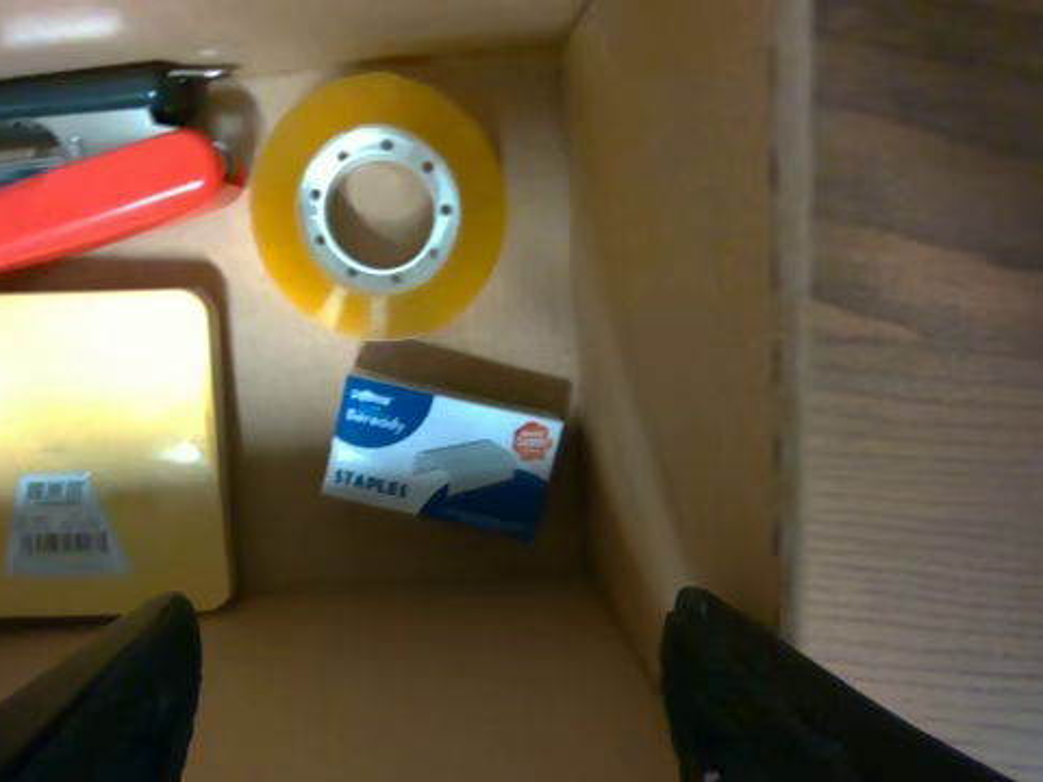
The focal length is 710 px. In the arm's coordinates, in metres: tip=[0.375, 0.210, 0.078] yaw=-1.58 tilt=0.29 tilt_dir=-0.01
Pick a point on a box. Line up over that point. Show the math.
Box: pixel (442, 457)
Spot straight below the gripper: (424, 490)
Gap right in the picture ≈ 0.004 m
Gap up in the picture ≈ 0.008 m
Picture right, in the arm's axes = (cos(yaw), sin(yaw)) = (cos(-1.58), sin(-1.58)) = (-0.009, -1.000)
Picture up, in the arm's axes = (-sin(yaw), cos(yaw)) = (1.000, -0.009)
Move = gap right × picture right + gap up × picture up = 0.004 × (-0.009, -1.000) + 0.008 × (1.000, -0.009) = (0.008, -0.004) m
New position = tip + move = (0.375, 0.210) + (0.008, -0.004) = (0.383, 0.206) m
Length of the move = √(0.008² + (-0.004)²) = 0.009 m
Lined up to begin with (within 0.02 m)? 0.009 < 0.02, so yes
